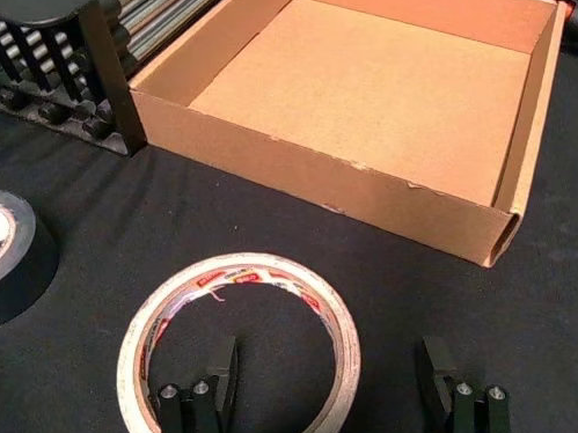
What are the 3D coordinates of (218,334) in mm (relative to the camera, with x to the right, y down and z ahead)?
(-29, 49, 194)

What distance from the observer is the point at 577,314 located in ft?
0.634

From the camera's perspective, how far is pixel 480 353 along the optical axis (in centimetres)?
18.4

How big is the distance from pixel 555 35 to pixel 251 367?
0.254 metres

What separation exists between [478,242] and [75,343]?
177 millimetres

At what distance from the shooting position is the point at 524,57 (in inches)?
12.35

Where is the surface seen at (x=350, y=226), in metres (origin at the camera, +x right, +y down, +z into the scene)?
(0.031, 0.005, 0.225)

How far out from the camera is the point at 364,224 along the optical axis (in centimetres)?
22.6

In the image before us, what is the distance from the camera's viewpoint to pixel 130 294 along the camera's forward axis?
0.206 meters

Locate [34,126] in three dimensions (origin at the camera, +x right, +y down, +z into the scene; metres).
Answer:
(-0.151, -0.053, 0.277)

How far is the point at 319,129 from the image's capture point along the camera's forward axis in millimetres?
269

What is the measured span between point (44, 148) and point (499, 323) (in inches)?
10.06

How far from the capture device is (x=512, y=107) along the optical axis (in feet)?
0.918

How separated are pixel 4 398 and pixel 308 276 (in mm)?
128

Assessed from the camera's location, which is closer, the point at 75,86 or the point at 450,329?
the point at 450,329

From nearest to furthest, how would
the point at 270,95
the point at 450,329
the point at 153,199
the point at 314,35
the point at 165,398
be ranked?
the point at 165,398
the point at 450,329
the point at 153,199
the point at 270,95
the point at 314,35

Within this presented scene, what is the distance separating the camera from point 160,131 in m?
0.250

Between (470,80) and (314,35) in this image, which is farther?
(314,35)

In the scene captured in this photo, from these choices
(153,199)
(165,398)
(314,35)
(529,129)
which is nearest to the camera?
(165,398)

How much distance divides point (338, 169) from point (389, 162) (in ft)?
0.188

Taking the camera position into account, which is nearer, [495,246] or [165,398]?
[165,398]

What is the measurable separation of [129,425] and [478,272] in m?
0.159

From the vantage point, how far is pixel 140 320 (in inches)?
7.52
